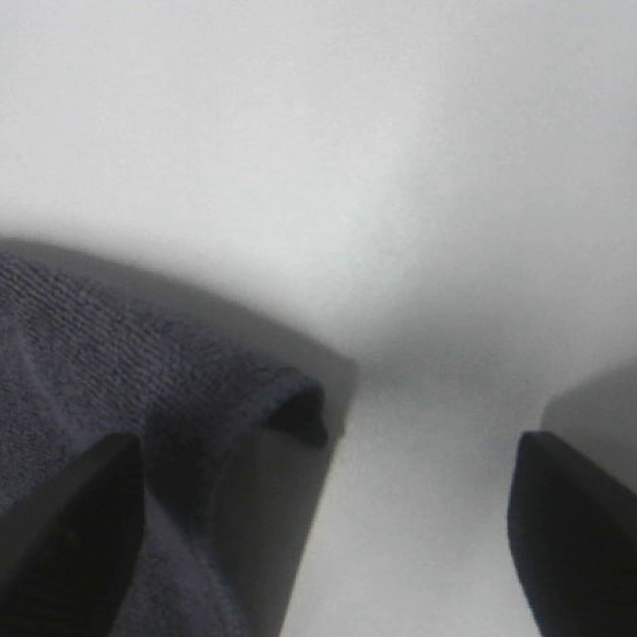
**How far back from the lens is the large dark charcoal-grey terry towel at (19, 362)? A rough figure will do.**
The camera is separated from the large dark charcoal-grey terry towel by 146 mm.

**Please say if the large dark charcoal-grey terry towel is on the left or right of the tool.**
The large dark charcoal-grey terry towel lies to the gripper's left.

